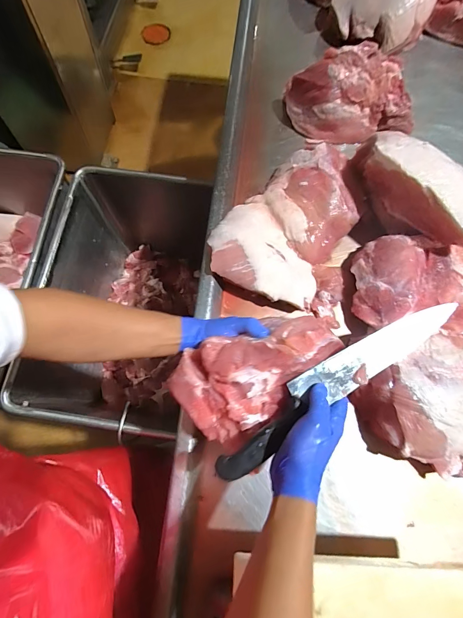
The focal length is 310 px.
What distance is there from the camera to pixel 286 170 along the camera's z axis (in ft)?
1.957

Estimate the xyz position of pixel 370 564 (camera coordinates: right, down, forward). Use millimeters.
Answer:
(156, 286, 352)

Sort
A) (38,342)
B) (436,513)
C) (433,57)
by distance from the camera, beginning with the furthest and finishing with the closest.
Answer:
1. (433,57)
2. (436,513)
3. (38,342)

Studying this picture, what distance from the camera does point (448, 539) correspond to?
0.467 meters

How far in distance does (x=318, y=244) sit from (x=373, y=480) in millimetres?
398

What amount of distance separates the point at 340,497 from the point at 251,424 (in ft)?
0.671

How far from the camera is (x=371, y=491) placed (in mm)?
486

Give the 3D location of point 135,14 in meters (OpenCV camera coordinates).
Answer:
(-0.537, -1.649, 1.759)

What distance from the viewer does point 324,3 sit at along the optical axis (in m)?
0.772

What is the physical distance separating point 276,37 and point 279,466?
920 mm

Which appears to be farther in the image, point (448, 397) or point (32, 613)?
point (448, 397)

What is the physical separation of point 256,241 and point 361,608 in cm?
48.5

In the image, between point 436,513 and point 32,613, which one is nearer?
point 32,613

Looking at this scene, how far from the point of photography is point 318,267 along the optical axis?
1.888 feet

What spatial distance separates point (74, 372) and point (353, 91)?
1.024 meters

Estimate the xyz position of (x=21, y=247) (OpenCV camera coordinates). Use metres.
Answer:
(-0.714, -0.207, 1.068)

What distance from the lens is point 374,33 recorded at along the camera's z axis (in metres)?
0.687

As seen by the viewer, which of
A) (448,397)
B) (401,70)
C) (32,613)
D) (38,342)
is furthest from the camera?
(401,70)

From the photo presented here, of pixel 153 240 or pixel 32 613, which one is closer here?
pixel 32 613

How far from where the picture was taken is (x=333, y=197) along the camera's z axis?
55.3 cm

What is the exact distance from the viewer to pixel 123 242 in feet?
3.801

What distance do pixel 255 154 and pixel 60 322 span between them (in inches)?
19.80

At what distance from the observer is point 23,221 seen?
3.543 ft
